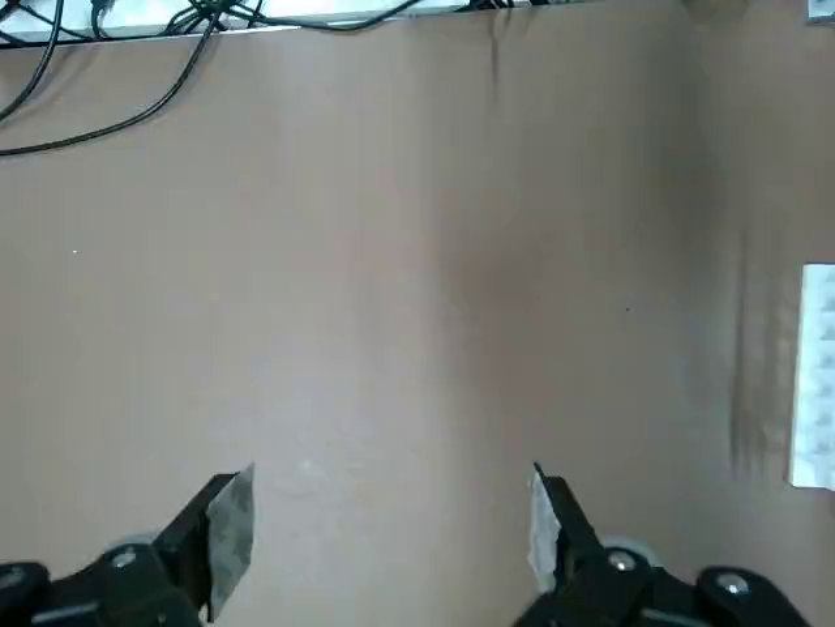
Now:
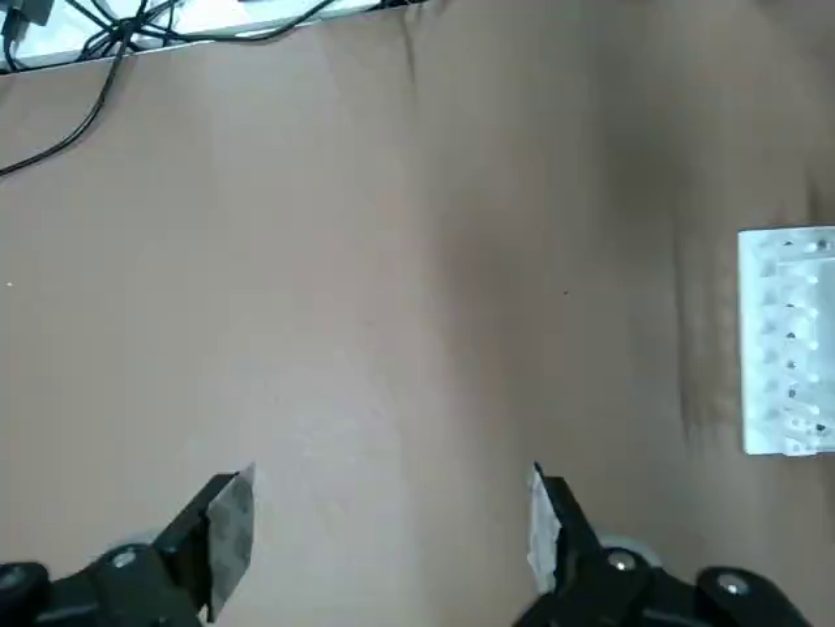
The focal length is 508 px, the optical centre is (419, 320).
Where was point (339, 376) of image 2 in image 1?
[396, 374]
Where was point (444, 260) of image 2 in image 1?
[510, 267]
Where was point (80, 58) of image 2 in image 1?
[164, 32]
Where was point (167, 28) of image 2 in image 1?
[255, 9]
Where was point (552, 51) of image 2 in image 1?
[636, 69]
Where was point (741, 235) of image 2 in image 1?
[807, 268]
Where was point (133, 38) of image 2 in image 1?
[221, 17]
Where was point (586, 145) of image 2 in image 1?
[661, 165]
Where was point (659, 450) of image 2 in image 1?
[705, 473]
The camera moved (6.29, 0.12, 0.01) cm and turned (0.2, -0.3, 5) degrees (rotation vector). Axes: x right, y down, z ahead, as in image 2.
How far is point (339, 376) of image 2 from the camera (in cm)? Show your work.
In image 1: (396, 374)
Lens distortion: small
Without the rotation = (396, 374) rotated by (-0.2, 0.3, -5) degrees = (404, 377)
Parallax in x = 404 - 339 = 65 px
Pixels from centre = 404 - 419 = -15 px
Depth = (focal length * move right - pixels from centre * move ahead) / parallax = (508 * 6.29 - (-15) * 0.01) / 65 = (3195.32 - (-0.15)) / 65 = 3195.47 / 65 = 49.2 cm
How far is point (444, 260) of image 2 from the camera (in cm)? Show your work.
In image 1: (510, 267)
Lens distortion: small
Without the rotation = (510, 267) rotated by (-0.2, 0.3, -5) degrees = (508, 261)
Parallax in x = 508 - 444 = 64 px
Pixels from centre = 508 - 419 = 89 px
Depth = (focal length * move right - pixels from centre * move ahead) / parallax = (508 * 6.29 - 89 * 0.01) / 64 = (3195.32 - 0.89) / 64 = 3194.43 / 64 = 49.9 cm
